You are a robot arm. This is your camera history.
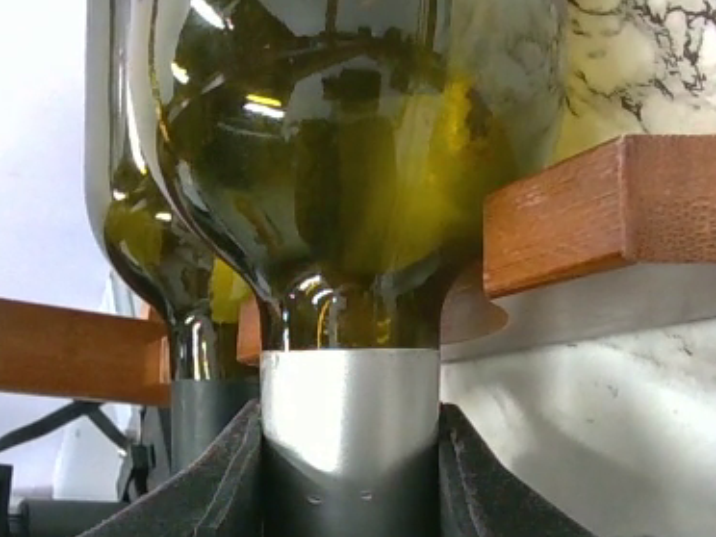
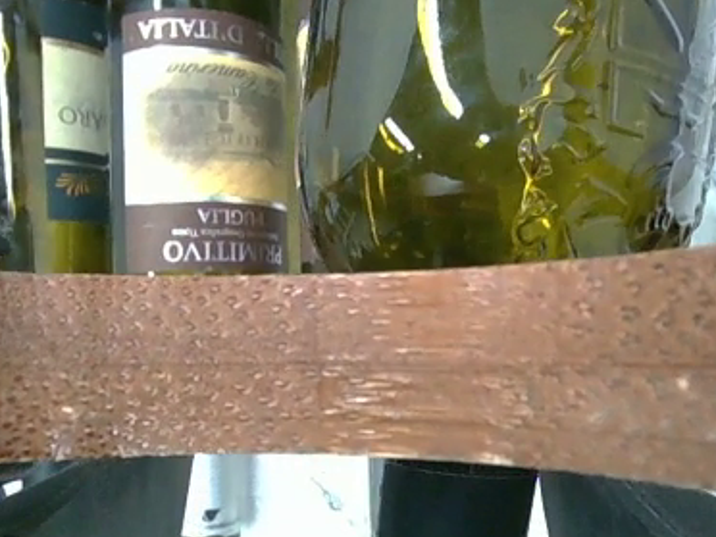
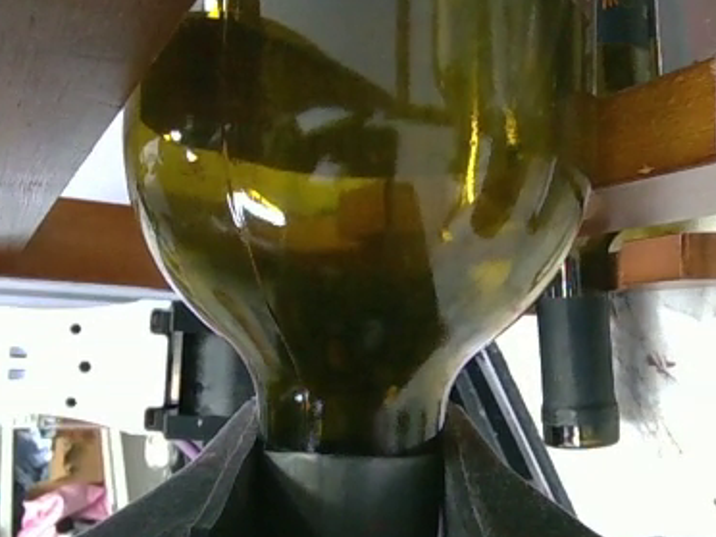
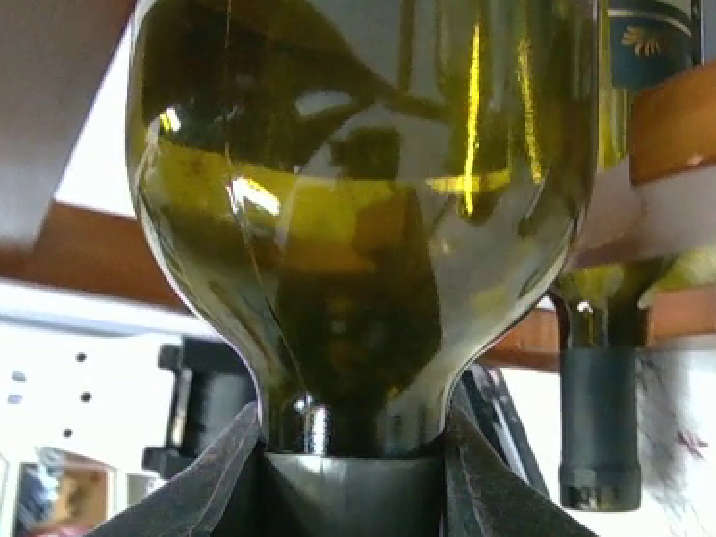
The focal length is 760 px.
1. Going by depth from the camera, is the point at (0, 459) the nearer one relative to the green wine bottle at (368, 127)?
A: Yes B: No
B
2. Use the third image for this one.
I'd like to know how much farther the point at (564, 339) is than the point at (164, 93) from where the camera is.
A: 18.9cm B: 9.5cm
A
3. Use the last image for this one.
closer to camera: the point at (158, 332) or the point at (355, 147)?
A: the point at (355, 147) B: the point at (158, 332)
A
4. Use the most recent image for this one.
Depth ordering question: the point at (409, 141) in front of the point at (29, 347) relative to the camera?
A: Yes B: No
A
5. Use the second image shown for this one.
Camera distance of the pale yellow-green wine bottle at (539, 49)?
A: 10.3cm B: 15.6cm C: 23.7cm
A
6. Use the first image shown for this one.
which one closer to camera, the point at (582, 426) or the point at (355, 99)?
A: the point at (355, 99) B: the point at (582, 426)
A
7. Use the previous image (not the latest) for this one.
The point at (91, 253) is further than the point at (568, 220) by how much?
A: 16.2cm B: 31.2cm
A
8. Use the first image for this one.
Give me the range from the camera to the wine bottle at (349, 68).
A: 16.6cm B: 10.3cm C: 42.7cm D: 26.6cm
B
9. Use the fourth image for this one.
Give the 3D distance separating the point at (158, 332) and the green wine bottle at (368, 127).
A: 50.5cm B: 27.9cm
B
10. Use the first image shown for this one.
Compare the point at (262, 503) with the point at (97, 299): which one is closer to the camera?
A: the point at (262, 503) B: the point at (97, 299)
A
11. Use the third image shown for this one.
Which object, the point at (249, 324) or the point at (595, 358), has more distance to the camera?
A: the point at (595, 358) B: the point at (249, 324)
A
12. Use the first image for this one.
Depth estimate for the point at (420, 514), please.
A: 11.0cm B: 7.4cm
A
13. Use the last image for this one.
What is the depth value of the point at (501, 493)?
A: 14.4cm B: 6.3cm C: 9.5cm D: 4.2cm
C
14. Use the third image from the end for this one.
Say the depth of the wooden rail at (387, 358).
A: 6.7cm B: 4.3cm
A
